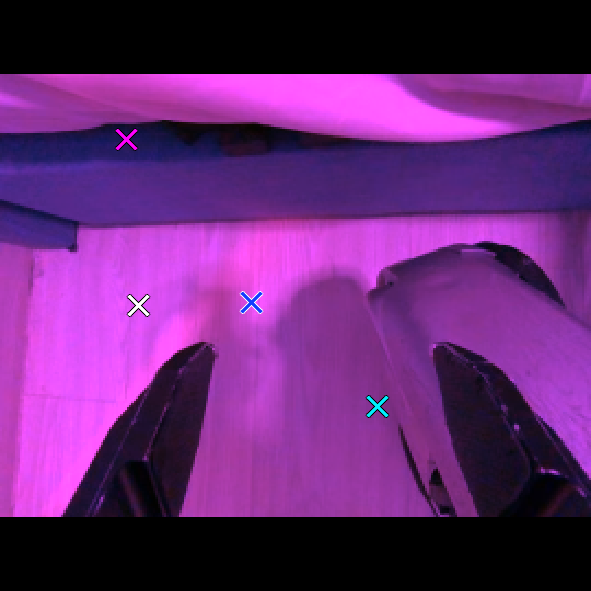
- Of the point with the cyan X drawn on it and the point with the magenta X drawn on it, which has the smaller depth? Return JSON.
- {"result": "point with the magenta X drawn on it"}
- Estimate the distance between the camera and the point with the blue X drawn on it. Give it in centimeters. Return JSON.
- {"result_cm": 50.0}
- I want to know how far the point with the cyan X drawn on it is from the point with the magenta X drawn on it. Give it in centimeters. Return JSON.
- {"result_cm": 38.6}
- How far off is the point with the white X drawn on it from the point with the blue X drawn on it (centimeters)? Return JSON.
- {"result_cm": 16.7}
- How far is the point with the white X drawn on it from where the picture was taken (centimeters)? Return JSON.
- {"result_cm": 53.2}
